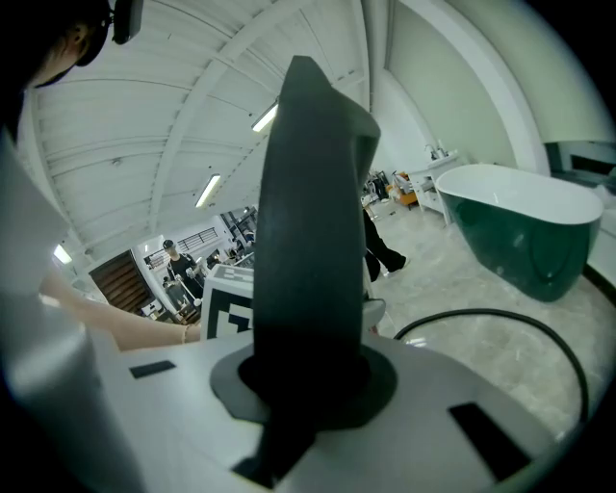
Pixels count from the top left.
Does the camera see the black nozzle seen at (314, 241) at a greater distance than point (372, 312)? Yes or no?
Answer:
No.
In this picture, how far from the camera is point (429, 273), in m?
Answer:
1.042
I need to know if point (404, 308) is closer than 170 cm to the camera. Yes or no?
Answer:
Yes.
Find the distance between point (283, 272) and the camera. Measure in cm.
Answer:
6.1
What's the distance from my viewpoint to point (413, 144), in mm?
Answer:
2034
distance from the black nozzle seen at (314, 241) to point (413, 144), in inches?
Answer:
133.1
